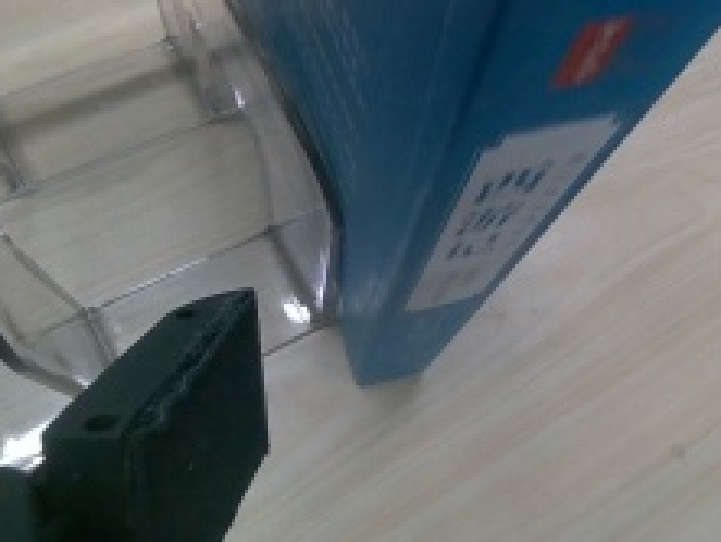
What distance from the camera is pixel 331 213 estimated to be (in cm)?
18.1

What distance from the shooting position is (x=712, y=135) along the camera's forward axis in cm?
32.8

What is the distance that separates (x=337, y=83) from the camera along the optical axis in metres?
0.14

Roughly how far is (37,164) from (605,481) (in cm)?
25.6

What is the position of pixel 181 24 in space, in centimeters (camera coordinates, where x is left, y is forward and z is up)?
(7.0, 29.5, 9.9)

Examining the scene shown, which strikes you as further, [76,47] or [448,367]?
[76,47]

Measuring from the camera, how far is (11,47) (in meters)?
0.30

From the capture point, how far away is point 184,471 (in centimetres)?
7.6

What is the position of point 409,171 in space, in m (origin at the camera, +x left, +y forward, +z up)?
(-0.008, 0.112, 0.016)

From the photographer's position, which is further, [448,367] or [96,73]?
[96,73]

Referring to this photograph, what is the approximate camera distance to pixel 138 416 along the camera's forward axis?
7.0 cm

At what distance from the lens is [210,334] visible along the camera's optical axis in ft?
0.29

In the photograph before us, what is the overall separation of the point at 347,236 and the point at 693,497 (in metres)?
0.20

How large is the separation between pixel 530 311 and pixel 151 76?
0.19 m

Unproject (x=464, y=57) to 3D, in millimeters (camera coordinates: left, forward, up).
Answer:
(-12, 80, 24)

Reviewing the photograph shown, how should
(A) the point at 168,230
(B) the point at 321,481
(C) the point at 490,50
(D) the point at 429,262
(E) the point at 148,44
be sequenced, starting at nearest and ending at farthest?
(C) the point at 490,50 < (D) the point at 429,262 < (B) the point at 321,481 < (A) the point at 168,230 < (E) the point at 148,44

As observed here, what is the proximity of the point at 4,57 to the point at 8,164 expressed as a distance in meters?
0.05

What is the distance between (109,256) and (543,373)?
0.580ft

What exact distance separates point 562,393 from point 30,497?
0.25 meters

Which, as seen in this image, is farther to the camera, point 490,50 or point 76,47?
point 76,47

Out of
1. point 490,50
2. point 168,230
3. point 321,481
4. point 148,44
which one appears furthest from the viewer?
point 148,44

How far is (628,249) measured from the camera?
0.30 m

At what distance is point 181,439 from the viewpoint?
0.247 feet
